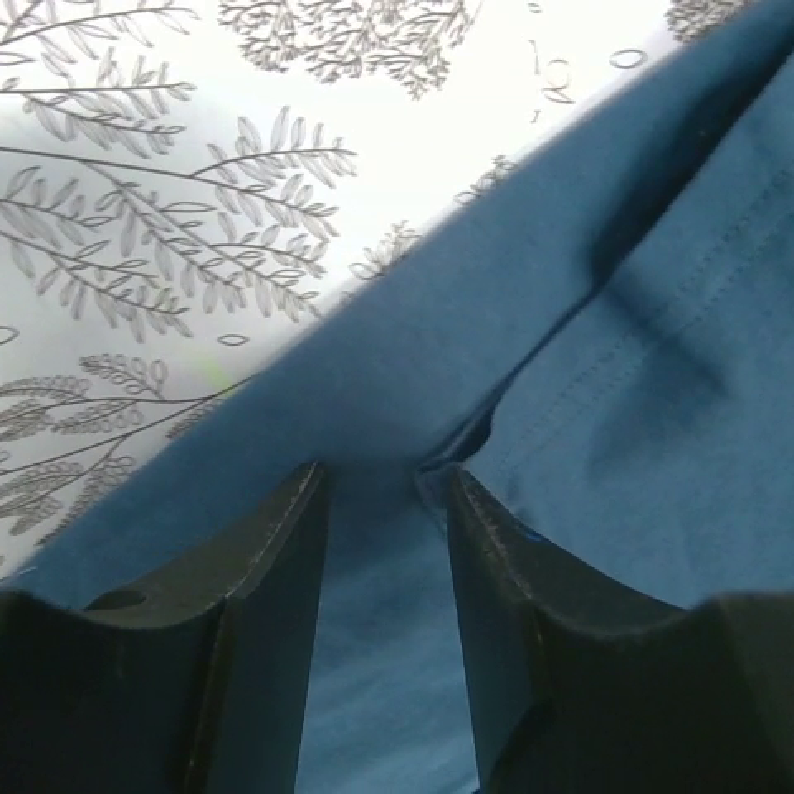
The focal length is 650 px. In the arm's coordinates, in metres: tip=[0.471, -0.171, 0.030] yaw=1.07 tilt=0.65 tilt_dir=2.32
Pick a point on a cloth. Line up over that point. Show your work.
Cloth: pixel (662, 339)
Going straight down, the gripper lands at: (375, 466)
Error right in the picture ≈ 0.071 m
Error up in the picture ≈ 0.030 m
Picture right, in the arm's axes = (cos(yaw), sin(yaw)) = (cos(1.07), sin(1.07)) = (0.480, 0.877)
Picture up, in the arm's axes = (-sin(yaw), cos(yaw)) = (-0.877, 0.480)
Move = error right · picture right + error up · picture up = 0.071 · (0.480, 0.877) + 0.030 · (-0.877, 0.480) = (0.008, 0.077) m
Goal = tip + move = (0.471, -0.171) + (0.008, 0.077) = (0.479, -0.094) m
Distance to move = √(0.008² + 0.077²) = 0.077 m
Already lined up (within 0.02 m)? 0.077 ≥ 0.02, so no
